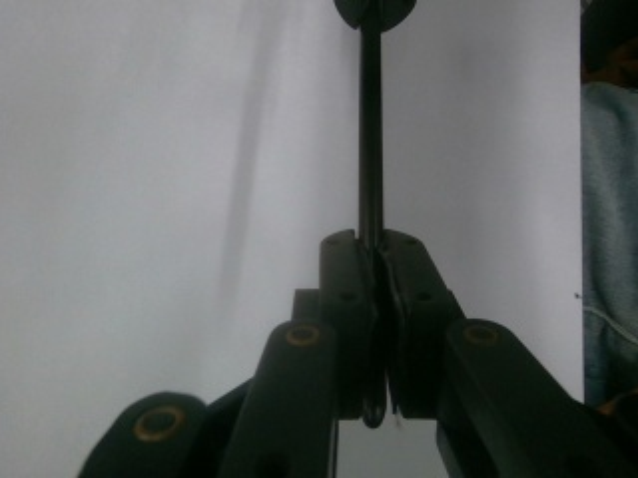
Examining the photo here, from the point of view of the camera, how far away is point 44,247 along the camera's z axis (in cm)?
14.1

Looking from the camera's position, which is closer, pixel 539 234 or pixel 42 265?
pixel 42 265

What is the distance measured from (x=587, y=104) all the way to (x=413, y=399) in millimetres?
285

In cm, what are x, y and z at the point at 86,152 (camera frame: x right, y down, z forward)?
(-8.0, -3.0, 15.0)

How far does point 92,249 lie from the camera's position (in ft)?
0.470

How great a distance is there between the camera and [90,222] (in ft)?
0.476

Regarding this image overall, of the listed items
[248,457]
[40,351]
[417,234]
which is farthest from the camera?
[417,234]

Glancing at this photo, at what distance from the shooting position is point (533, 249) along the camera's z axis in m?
0.166

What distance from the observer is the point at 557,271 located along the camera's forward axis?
0.165 metres

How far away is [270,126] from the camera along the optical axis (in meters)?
0.162

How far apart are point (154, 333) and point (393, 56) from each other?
0.458ft

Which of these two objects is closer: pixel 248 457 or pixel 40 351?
pixel 248 457

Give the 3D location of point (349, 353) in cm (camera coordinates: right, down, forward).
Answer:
(0.5, 2.0, 7.6)

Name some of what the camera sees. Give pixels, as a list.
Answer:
- rod [369, 128]

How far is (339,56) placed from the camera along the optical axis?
173mm

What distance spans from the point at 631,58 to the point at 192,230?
417mm

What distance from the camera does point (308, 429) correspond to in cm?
5.2

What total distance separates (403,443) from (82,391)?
10.4 centimetres
